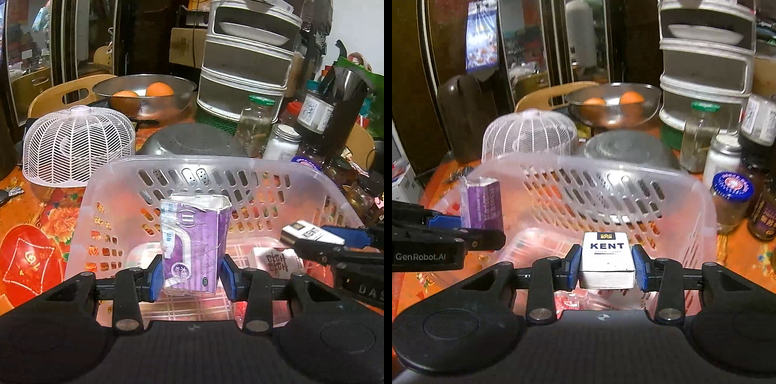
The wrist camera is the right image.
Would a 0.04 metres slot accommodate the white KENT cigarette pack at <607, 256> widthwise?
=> Yep.
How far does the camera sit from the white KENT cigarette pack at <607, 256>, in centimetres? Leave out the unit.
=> 12.3
